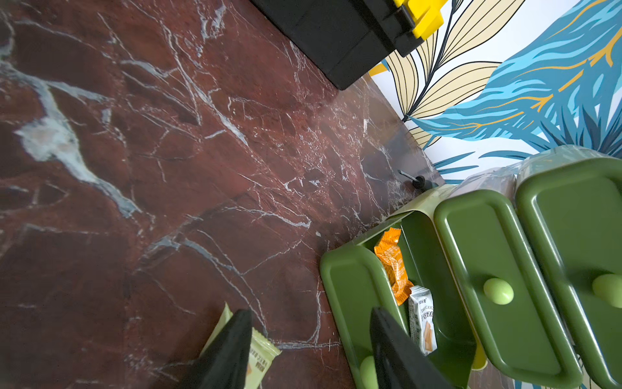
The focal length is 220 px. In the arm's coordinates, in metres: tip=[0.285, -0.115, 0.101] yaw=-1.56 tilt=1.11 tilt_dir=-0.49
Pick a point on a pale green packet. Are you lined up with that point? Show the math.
Pale green packet: at (264, 351)
Spot straight below the gripper: (221, 311)
Gap right in the image ≈ 0.026 m
Gap up in the image ≈ -0.023 m
Image right, in the arm's axes = (cos(yaw), sin(yaw)) = (cos(-1.56), sin(-1.56)) = (0.011, -1.000)
Image up, in the arm's axes = (-sin(yaw), cos(yaw)) = (1.000, 0.011)
Move = gap right × image right + gap up × image up = 0.026 × (0.011, -1.000) + (-0.023) × (1.000, 0.011) = (-0.023, -0.026) m
Goal = tip + move = (0.285, -0.115) + (-0.023, -0.026) = (0.262, -0.141) m
Distance to move = √((-0.023)² + (-0.026)²) = 0.035 m
Lined up (within 0.02 m)? 0.035 ≥ 0.02, so no
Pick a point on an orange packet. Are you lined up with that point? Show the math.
Orange packet: at (387, 250)
Spot straight below the gripper: (221, 311)
Gap right in the image ≈ 0.185 m
Gap up in the image ≈ 0.060 m
Image right, in the arm's axes = (cos(yaw), sin(yaw)) = (cos(-1.56), sin(-1.56)) = (0.011, -1.000)
Image up, in the arm's axes = (-sin(yaw), cos(yaw)) = (1.000, 0.011)
Move = gap right × image right + gap up × image up = 0.185 × (0.011, -1.000) + 0.060 × (1.000, 0.011) = (0.062, -0.184) m
Goal = tip + move = (0.285, -0.115) + (0.062, -0.184) = (0.347, -0.299) m
Distance to move = √(0.062² + (-0.184)²) = 0.194 m
Lined up (within 0.02 m)? 0.194 ≥ 0.02, so no
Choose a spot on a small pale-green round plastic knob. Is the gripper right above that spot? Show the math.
Small pale-green round plastic knob: at (497, 289)
Spot straight below the gripper: (221, 311)
Gap right in the image ≈ 0.234 m
Gap up in the image ≈ 0.015 m
Image right, in the arm's axes = (cos(yaw), sin(yaw)) = (cos(-1.56), sin(-1.56)) = (0.011, -1.000)
Image up, in the arm's axes = (-sin(yaw), cos(yaw)) = (1.000, 0.011)
Move = gap right × image right + gap up × image up = 0.234 × (0.011, -1.000) + 0.015 × (1.000, 0.011) = (0.018, -0.234) m
Goal = tip + move = (0.285, -0.115) + (0.018, -0.234) = (0.303, -0.349) m
Distance to move = √(0.018² + (-0.234)²) = 0.235 m
Lined up (within 0.02 m)? 0.235 ≥ 0.02, so no
